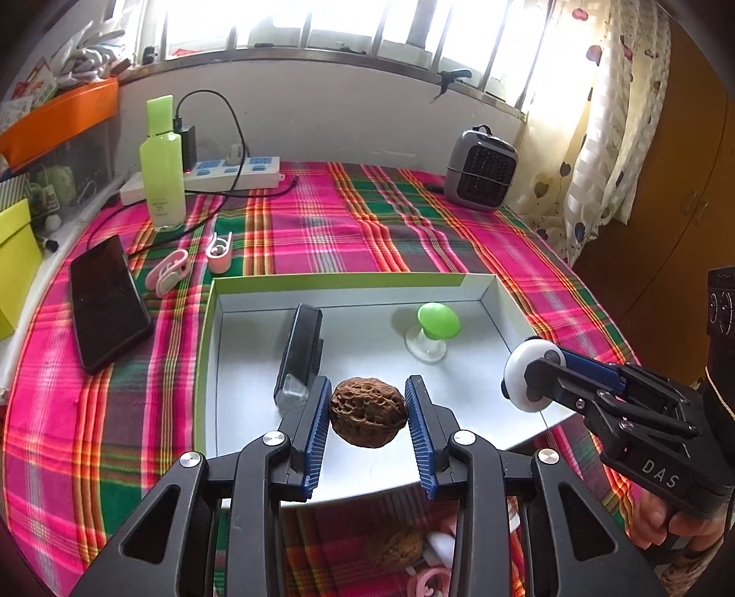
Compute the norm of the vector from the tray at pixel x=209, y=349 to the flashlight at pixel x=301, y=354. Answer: 2.3 in
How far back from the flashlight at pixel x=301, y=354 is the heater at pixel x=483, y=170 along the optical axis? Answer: 8.8 in
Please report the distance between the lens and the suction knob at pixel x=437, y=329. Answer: 7.5 in
